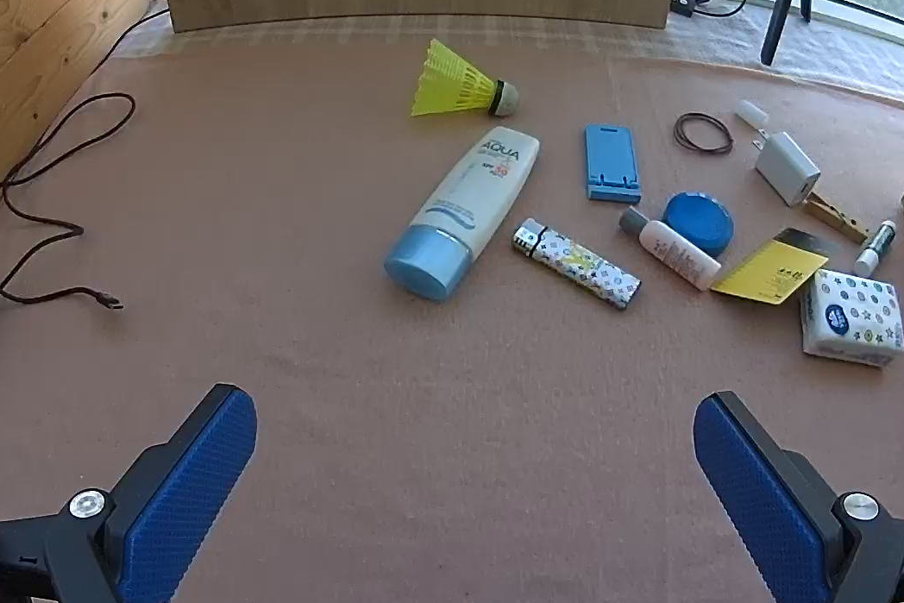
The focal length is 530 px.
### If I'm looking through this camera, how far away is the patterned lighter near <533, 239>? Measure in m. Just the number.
0.323

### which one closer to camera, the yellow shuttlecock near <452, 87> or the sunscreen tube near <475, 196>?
sunscreen tube

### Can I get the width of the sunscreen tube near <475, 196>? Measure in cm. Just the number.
4.4

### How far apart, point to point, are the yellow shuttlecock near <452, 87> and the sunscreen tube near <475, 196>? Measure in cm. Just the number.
10.5

